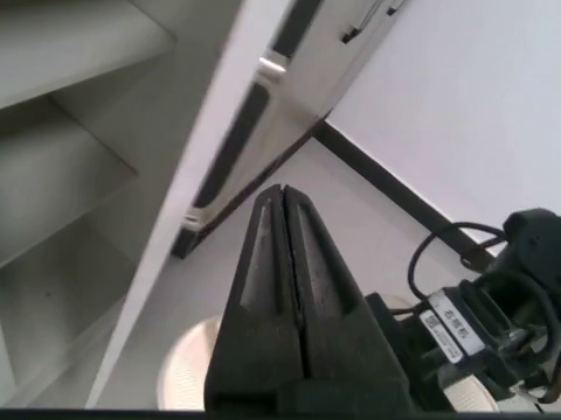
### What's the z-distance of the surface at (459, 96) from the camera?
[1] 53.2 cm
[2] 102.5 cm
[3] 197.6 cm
[2] 102.5 cm

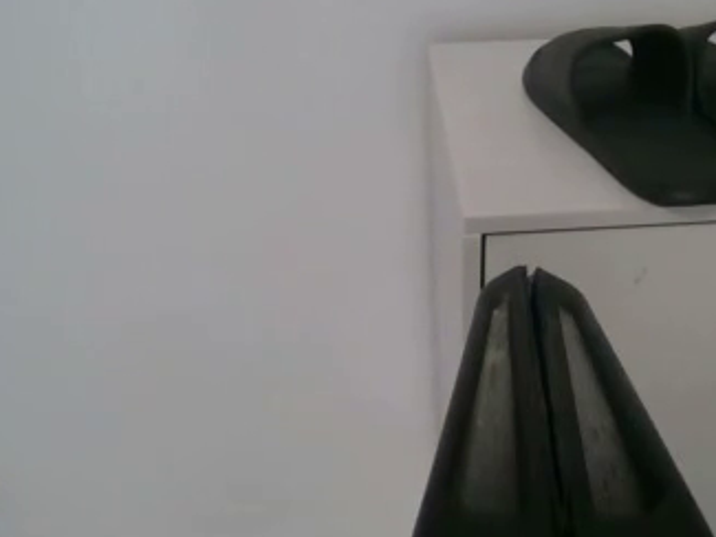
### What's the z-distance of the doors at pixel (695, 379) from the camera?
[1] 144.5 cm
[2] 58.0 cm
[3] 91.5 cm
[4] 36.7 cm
[4] 36.7 cm

